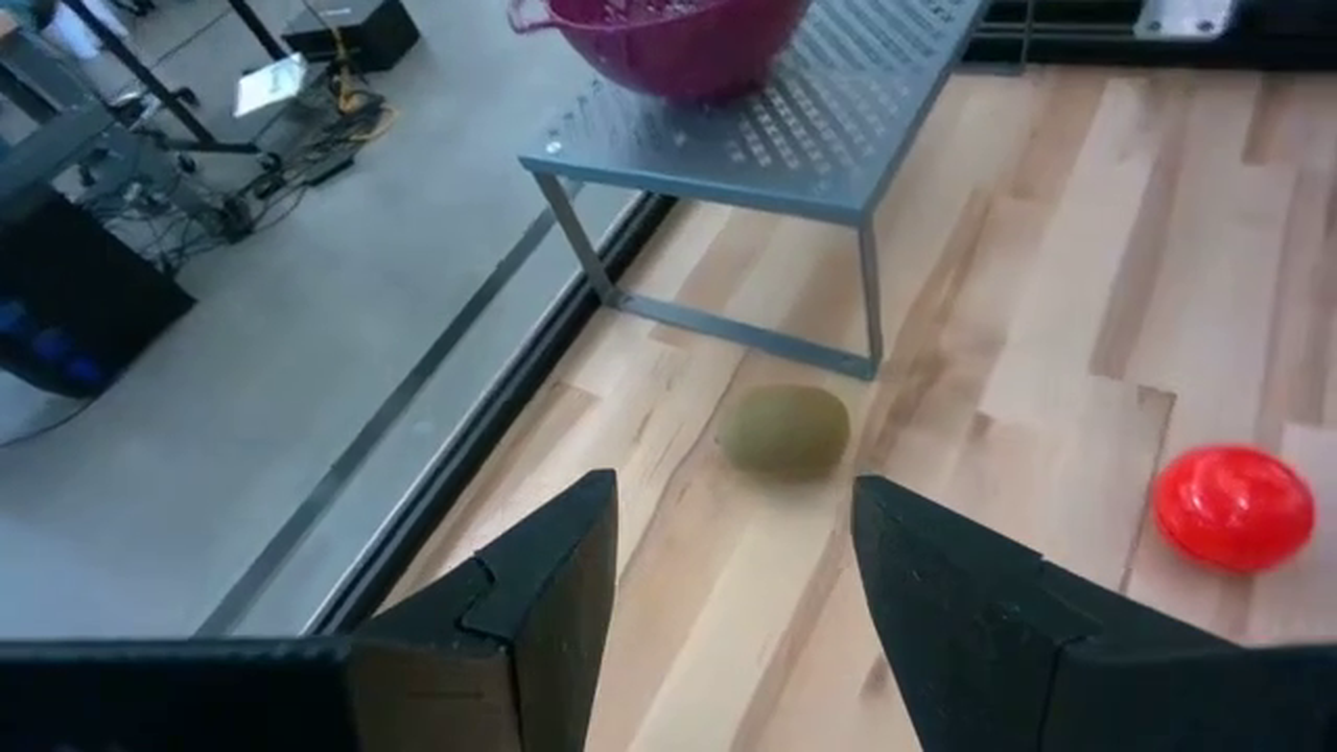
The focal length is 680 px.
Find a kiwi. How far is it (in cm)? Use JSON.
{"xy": [786, 431], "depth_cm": 35.3}
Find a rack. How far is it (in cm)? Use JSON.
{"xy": [836, 126], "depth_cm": 33.6}
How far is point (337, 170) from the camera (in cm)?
260.9
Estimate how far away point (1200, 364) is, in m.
0.35
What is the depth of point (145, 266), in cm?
216.3
